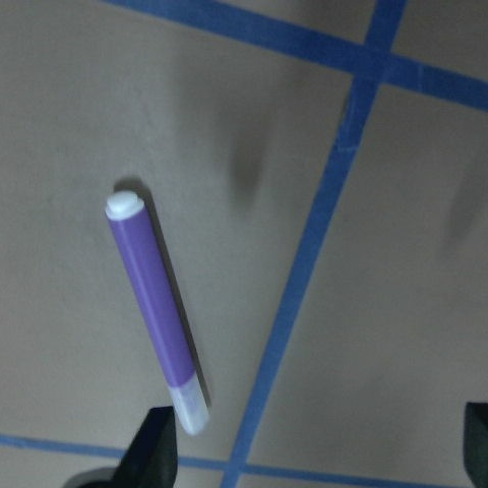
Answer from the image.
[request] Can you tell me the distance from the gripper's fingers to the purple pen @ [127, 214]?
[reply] roughly 0.101 m
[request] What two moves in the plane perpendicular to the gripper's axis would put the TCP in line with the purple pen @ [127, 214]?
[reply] 0.071 m to the left, then 0.067 m up
